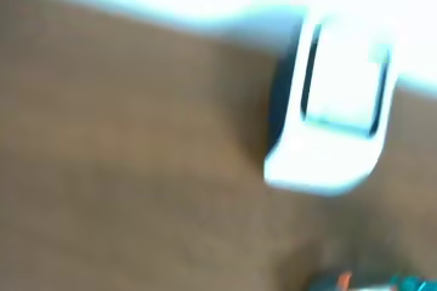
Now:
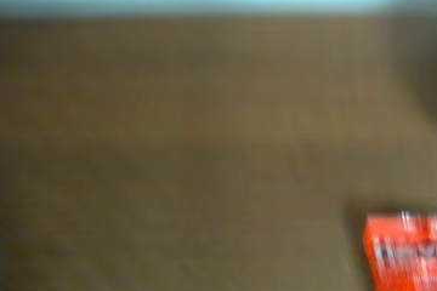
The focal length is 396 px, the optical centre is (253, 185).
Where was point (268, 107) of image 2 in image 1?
[50, 111]
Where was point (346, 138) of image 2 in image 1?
[147, 167]
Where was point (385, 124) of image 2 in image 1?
[197, 157]
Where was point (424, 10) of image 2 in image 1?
[253, 47]
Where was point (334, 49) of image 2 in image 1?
[149, 62]
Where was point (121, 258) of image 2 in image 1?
out of view
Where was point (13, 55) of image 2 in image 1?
out of view
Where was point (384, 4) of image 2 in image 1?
[212, 29]
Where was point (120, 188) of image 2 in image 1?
out of view
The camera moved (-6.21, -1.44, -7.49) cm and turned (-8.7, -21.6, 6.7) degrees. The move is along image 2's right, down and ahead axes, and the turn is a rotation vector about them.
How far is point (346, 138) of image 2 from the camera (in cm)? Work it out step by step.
Match in image 1: (147, 167)
Lens distortion: small
With the camera's turn undone = (147, 167) rotated by (8.7, 21.6, -6.7) degrees = (293, 110)
Parallax in x = 293 - 346 = -53 px
Pixels from centre = 293 - 253 = 40 px
Depth = (focal length · move right - pixels from centre · move ahead) / parallax = (396 · (-6.21) - 40 · (-7.49)) / (-53) = (-2459.16 - (-299.6)) / (-53) = -2159.56 / (-53) = 40.7 cm
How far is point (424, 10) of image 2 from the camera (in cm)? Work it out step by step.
Match in image 1: (253, 47)
Lens distortion: small
With the camera's turn undone = (253, 47) rotated by (8.7, 21.6, -6.7) degrees = (392, -46)
Parallax in y = -46 - 10 = -56 px
Pixels from centre = -46 - 185 = -231 px
Depth = (focal length · move down - pixels from centre · move ahead) / parallax = (396 · (-1.44) - (-231) · (-7.49)) / (-56) = (-570.24 - 1730.19) / (-56) = -2300.43 / (-56) = 41.1 cm
